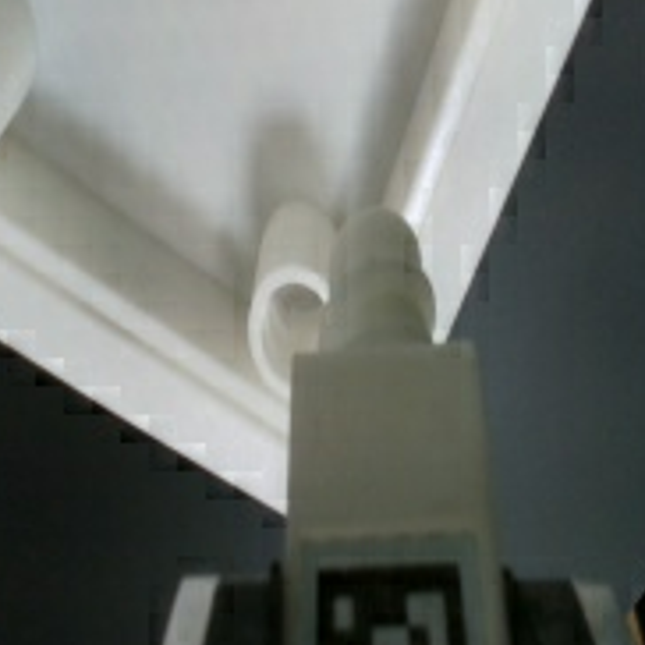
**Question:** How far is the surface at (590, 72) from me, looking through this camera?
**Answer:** About 17.8cm

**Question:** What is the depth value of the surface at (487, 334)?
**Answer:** About 21.4cm

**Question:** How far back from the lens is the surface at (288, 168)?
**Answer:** About 18.9cm

